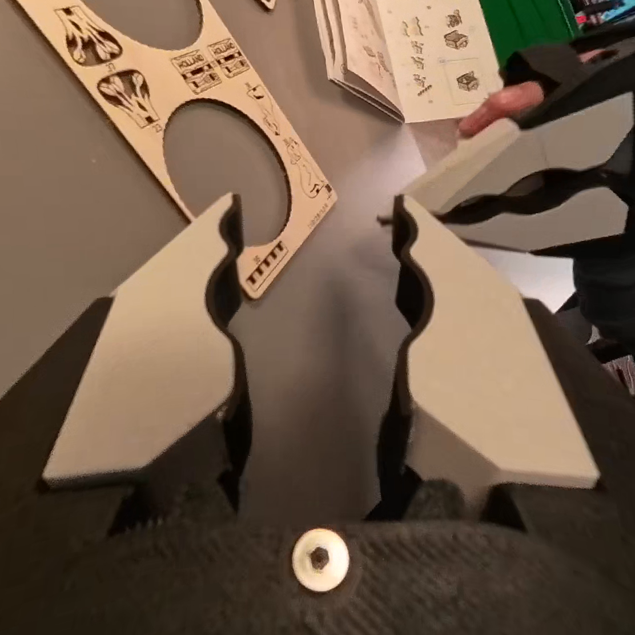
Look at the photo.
Operator: Using depth, how far is the point at column 245, row 124 from the point at column 531, row 391?
Options: 0.178 m | 0.362 m
Robot: 0.178 m
Operator: Say how far the pale wooden part sheet at column 156, row 60 is from the green box at column 518, row 1.
Options: 0.580 m | 1.040 m
Robot: 0.580 m
Operator: How far is the green box at column 518, row 1 from where the picture was taken?
Options: 0.061 m | 0.536 m | 0.260 m | 0.126 m
Robot: 0.536 m
Operator: What's the depth of the pale wooden part sheet at column 156, row 60 in this frame?
Options: 0.171 m | 0.291 m | 0.100 m | 0.059 m
Robot: 0.171 m
Operator: For the log: distance between the open instruction booklet at column 399, row 31 and the point at column 605, row 140?
Options: 0.249 m | 0.054 m | 0.025 m | 0.116 m
Robot: 0.249 m
Operator: Is the open instruction booklet at column 399, row 31 farther from the camera than the point at column 245, row 124?
Options: Yes | No
Robot: Yes
Operator: Which lies at the greater depth: the point at column 234, row 112 or the point at column 523, row 23?
Options: the point at column 234, row 112 | the point at column 523, row 23
Robot: the point at column 523, row 23
